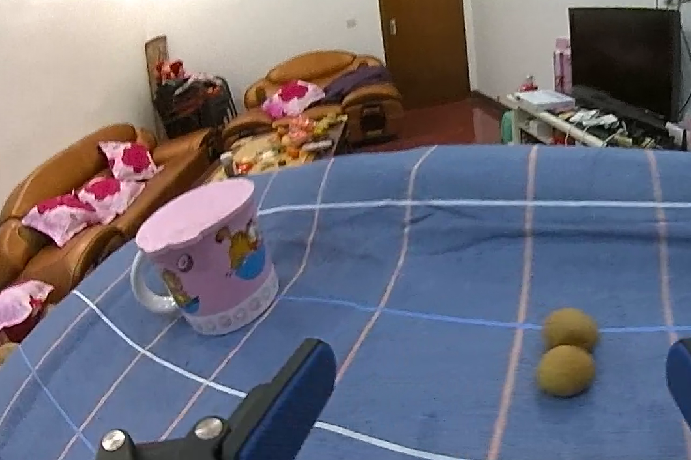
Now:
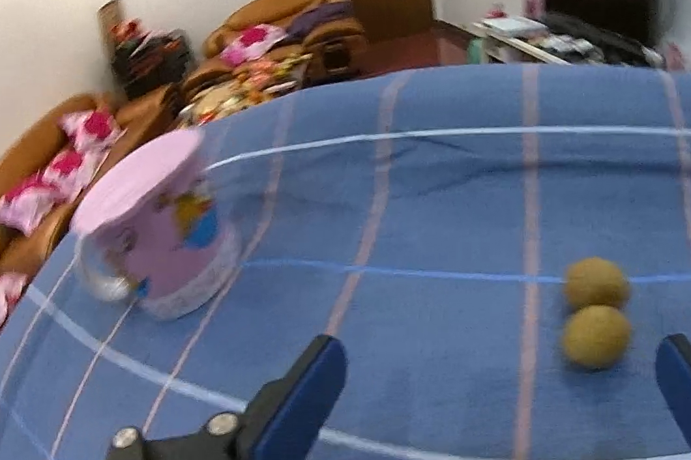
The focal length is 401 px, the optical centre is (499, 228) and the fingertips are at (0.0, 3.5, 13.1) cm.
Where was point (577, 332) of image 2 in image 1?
[547, 365]
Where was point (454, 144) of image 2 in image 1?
[465, 213]
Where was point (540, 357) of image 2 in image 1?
[518, 385]
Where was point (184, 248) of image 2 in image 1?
[233, 277]
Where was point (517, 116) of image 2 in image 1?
[519, 191]
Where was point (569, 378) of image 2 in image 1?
[540, 403]
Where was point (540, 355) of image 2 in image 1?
[519, 384]
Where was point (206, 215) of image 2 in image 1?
[254, 253]
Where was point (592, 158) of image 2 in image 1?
[580, 228]
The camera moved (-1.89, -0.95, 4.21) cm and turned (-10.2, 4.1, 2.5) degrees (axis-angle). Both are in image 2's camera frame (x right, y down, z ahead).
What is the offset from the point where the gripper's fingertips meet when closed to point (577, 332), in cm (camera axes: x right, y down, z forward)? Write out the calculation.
Same point in image 1: (547, 365)
Lens distortion: small
With the camera's turn undone = (547, 365) rotated by (10.2, -4.1, -2.5) degrees = (521, 287)
Parallax in x = 521 − 577 = -56 px
Pixels from centre = 521 − 499 = 22 px
Depth = (focal length × move right − pixels from centre × move ahead) / parallax = (401 × (-1.89) − 22 × 4.21) / (-56) = (-757.89 − 92.62) / (-56) = -850.51 / (-56) = 15.2 cm
Right of the camera ≈ 3.1 cm
Down from the camera ≈ 4.1 cm
From the fingertips = (right, down, depth) − fingertips = (3.1, 4.1, 15.2) − (0.0, 3.5, 13.1) = (3.1, 0.6, 2.1) cm
Between the fingers? no
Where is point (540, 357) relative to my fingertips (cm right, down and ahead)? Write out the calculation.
Same point in image 1: (518, 385)
Lens distortion: too large to triangulate
Depth by eye ≈ 15.9 cm
Right of the camera ≈ 1.7 cm
Down from the camera ≈ 5.3 cm
From the fingertips = (right, down, depth) − fingertips = (1.7, 5.3, 15.9) − (0.0, 3.5, 13.1) = (1.7, 1.8, 2.8) cm
Between the fingers? no
